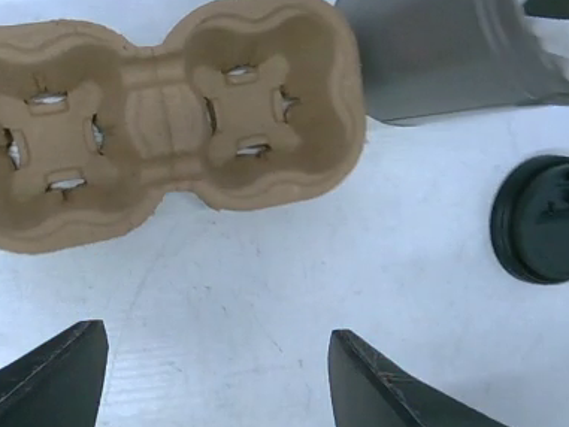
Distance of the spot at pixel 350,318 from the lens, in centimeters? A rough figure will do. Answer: 39 centimeters
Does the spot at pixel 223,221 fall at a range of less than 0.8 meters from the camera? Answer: yes
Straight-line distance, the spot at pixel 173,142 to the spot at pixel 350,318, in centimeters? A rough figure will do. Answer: 17 centimeters
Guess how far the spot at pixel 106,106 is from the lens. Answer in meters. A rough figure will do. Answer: 0.30 meters
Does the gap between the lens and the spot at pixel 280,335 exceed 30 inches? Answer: no
